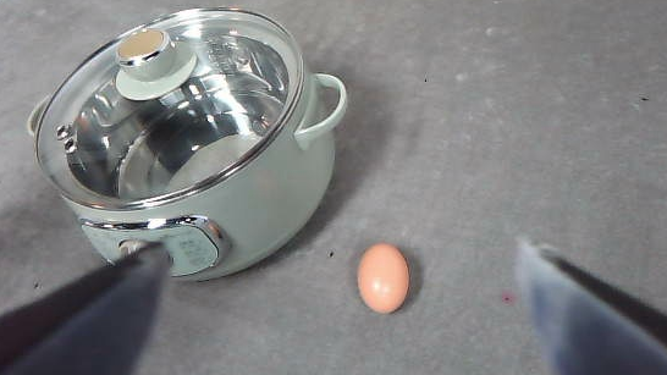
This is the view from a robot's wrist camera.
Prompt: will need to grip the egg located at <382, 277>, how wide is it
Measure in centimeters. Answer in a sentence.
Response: Measured across, the egg located at <382, 277> comes to 4.1 cm.

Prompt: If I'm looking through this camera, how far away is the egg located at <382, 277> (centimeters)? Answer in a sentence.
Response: From where the picture was taken, the egg located at <382, 277> is about 44.1 cm away.

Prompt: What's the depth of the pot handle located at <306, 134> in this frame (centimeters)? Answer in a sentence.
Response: The camera's distance to the pot handle located at <306, 134> comes out to 44.7 cm.

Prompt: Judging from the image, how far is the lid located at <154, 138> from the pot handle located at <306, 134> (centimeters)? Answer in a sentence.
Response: The 3D distance between the lid located at <154, 138> and the pot handle located at <306, 134> comes to 19.8 cm.

